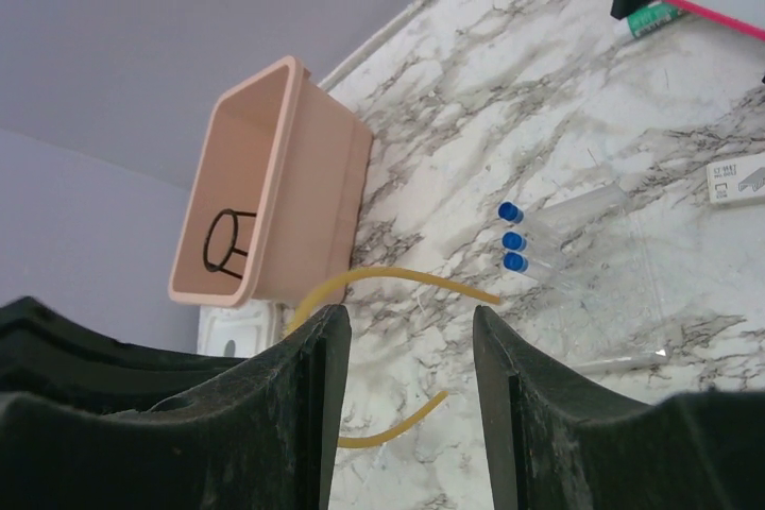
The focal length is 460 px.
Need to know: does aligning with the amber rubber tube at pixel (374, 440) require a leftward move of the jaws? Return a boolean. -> True
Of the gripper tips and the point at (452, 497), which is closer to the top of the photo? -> The gripper tips
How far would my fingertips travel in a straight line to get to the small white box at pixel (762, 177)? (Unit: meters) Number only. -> 0.282
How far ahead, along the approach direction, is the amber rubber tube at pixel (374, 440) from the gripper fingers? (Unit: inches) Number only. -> 3.3
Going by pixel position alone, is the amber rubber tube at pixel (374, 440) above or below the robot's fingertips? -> Below
